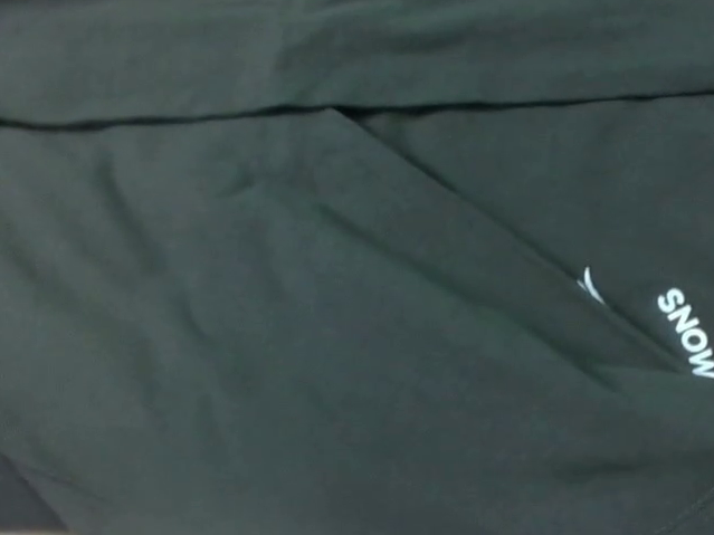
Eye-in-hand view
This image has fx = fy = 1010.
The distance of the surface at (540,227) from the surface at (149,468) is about 6 inches.
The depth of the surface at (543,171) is 15 inches.
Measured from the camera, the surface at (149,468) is 14 inches away.
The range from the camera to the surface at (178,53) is 16 inches.
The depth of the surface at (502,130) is 15 inches.
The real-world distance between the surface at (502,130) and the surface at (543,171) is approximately 1 inch.
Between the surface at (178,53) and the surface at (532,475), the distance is 9 inches.
